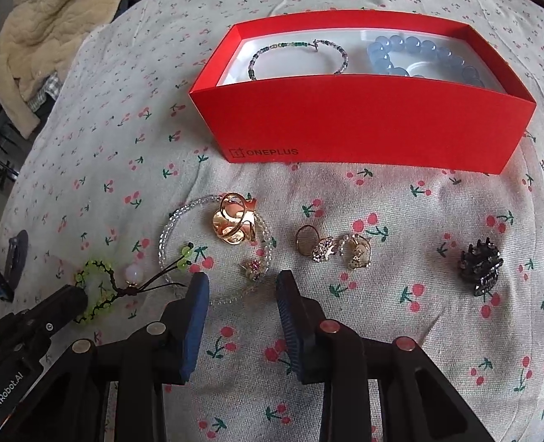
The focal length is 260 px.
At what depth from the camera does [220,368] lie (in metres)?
0.10

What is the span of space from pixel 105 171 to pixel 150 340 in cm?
17.5

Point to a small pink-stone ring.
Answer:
(251, 269)

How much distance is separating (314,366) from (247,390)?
0.05 metres

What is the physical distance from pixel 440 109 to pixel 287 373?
5.31 inches

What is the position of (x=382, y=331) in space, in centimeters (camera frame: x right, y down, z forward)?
(4.9, 4.8, 9.7)

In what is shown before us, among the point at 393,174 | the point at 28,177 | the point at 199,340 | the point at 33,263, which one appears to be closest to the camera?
the point at 199,340

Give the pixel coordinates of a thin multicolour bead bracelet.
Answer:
(300, 54)

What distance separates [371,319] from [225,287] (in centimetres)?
7.2

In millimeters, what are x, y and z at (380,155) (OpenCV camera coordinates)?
(59, -35, 126)

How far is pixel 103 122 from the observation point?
0.22 meters

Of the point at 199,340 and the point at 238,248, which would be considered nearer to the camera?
the point at 199,340

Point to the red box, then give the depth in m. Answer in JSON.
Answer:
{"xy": [359, 125], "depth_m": 0.111}

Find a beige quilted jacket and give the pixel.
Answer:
(59, 12)

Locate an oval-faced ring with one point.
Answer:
[308,239]

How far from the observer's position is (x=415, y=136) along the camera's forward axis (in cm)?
10.8

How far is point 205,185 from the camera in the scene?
15.2 cm

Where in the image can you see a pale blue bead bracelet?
[425,53]

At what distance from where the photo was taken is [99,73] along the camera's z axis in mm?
328

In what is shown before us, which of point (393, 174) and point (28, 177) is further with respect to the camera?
point (28, 177)

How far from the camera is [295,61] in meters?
0.13

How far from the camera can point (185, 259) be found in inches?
5.28

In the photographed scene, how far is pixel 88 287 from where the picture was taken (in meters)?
0.14
